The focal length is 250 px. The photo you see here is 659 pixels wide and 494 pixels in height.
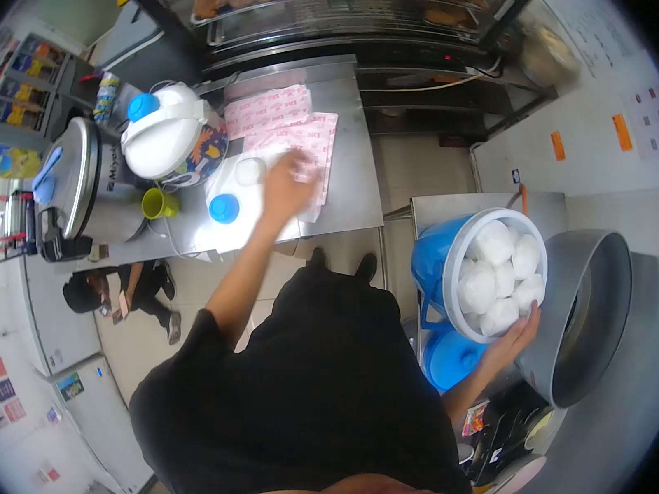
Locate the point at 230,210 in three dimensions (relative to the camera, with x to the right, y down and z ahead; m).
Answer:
(-0.279, -0.104, 0.677)

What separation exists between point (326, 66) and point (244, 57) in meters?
0.25

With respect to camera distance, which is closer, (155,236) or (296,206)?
(296,206)

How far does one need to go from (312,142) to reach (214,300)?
19.90 inches

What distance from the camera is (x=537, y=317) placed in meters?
0.36

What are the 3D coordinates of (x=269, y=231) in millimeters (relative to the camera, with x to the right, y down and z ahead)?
(-96, -25, 400)

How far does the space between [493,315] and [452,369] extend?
1.271 feet

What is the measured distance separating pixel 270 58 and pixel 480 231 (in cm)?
72.1

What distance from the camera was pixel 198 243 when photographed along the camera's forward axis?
720 mm

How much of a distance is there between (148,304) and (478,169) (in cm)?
247.1

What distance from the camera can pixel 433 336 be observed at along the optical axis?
2.270ft

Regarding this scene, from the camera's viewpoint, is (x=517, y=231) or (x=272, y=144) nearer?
(x=517, y=231)

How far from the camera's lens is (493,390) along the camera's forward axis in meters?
0.77

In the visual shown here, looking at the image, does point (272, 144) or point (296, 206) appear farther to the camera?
point (272, 144)

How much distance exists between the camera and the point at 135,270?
3.941 ft

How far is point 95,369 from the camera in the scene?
5.102 ft

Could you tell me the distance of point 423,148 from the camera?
4.996 ft

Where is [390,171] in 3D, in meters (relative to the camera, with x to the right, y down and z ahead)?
(0.403, -0.496, 1.586)

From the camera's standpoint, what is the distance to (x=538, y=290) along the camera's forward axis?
1.208 ft

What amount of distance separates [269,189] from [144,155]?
378 millimetres

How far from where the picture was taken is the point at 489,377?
35.6 centimetres
